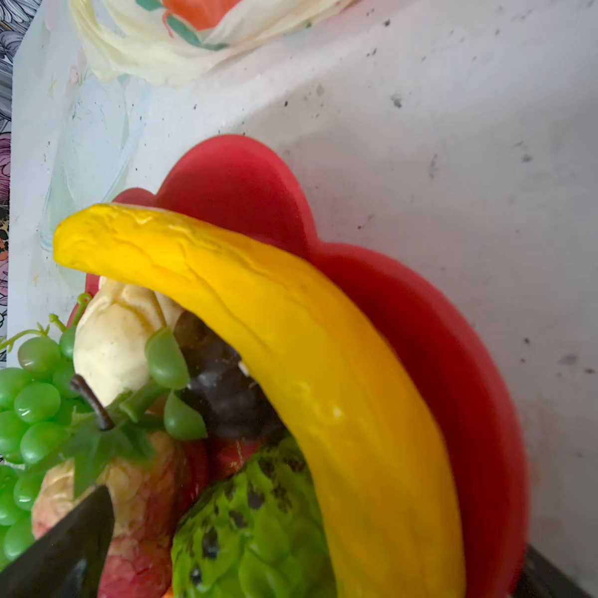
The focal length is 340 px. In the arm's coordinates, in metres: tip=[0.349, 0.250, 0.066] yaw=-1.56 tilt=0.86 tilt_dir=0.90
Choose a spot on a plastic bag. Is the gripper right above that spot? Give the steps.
Plastic bag: at (159, 40)
Going straight down, the gripper lands at: (273, 509)
Offset right in the image ≈ -0.072 m
Offset up in the image ≈ 0.169 m
Image right, in the arm's axes = (cos(yaw), sin(yaw)) = (cos(-1.56), sin(-1.56)) = (0.011, -1.000)
Image up, in the arm's axes = (-sin(yaw), cos(yaw)) = (1.000, 0.011)
Move = offset right · image right + offset up · image up = -0.072 · (0.011, -1.000) + 0.169 · (1.000, 0.011) = (0.168, 0.074) m
New position = tip + move = (0.349, 0.250) + (0.168, 0.074) = (0.517, 0.324) m
Length of the move = √(0.168² + 0.074²) = 0.184 m
Lined up (within 0.02 m)? 0.184 ≥ 0.02, so no
